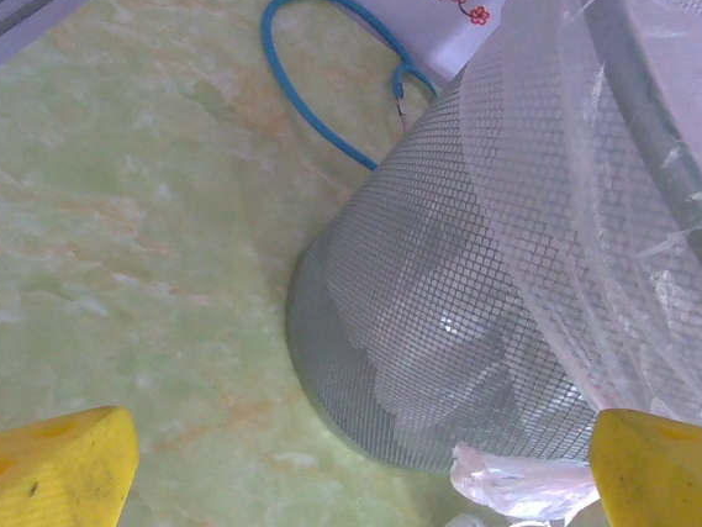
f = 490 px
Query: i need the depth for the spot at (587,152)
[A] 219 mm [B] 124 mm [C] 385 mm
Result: [B]
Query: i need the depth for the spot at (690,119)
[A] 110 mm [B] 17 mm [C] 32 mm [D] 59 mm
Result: [A]
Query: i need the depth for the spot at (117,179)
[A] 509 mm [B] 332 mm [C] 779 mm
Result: [B]
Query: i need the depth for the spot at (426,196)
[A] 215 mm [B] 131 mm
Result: [A]
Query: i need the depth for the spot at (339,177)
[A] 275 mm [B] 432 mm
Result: [B]
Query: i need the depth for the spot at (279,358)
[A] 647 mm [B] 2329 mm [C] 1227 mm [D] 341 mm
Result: [D]
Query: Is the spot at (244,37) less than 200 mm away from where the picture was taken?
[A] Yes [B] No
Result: [B]
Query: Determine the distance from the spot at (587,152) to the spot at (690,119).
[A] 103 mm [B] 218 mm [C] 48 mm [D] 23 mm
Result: [D]
